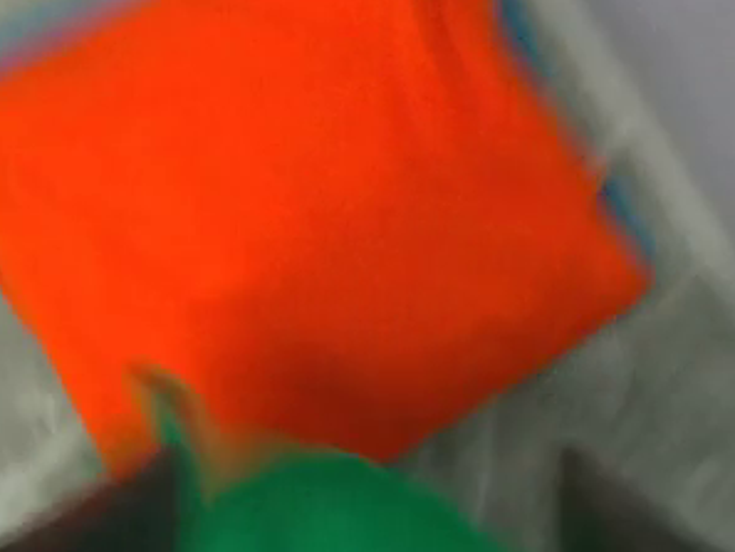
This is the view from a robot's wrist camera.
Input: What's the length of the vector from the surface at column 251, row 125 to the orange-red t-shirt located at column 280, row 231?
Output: 1.7 inches
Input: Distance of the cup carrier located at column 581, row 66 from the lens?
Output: Not found
